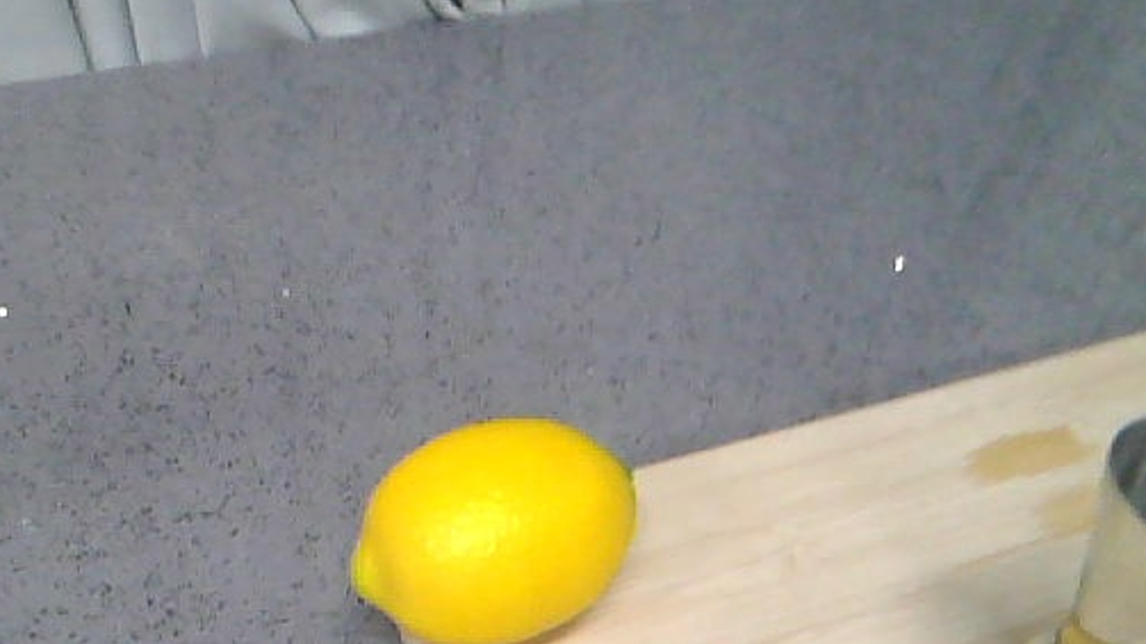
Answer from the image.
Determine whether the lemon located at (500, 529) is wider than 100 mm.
no
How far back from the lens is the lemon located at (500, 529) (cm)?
30.7
